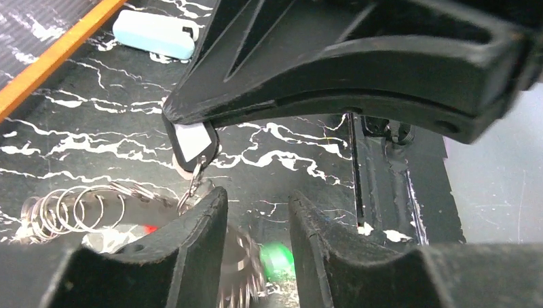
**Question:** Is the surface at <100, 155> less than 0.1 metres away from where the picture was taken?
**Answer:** No

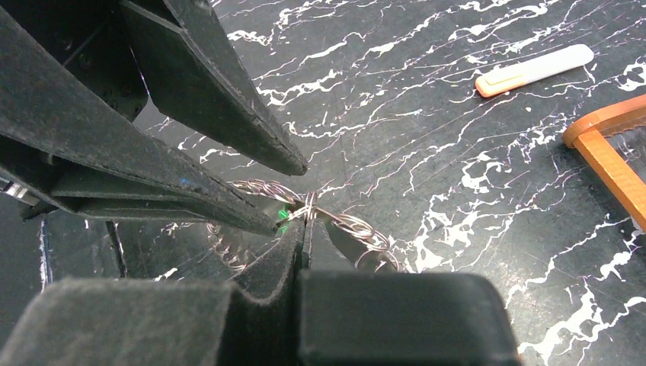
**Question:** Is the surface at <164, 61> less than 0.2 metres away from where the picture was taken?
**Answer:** Yes

